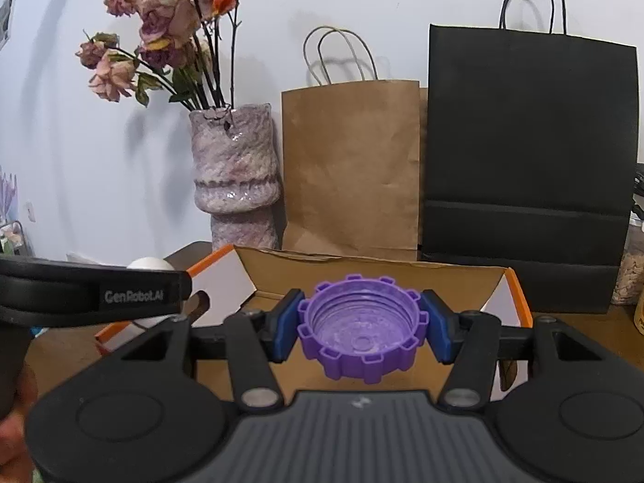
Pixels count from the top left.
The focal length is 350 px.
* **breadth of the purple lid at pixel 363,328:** 0.047m.
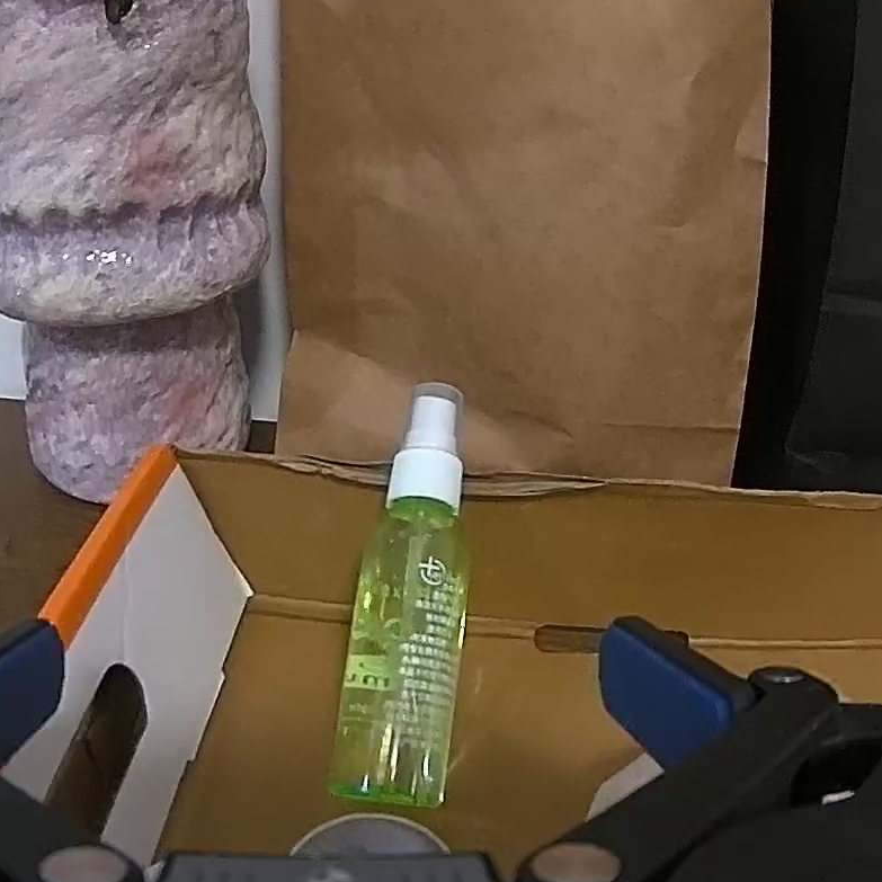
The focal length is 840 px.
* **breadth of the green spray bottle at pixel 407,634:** 0.032m.
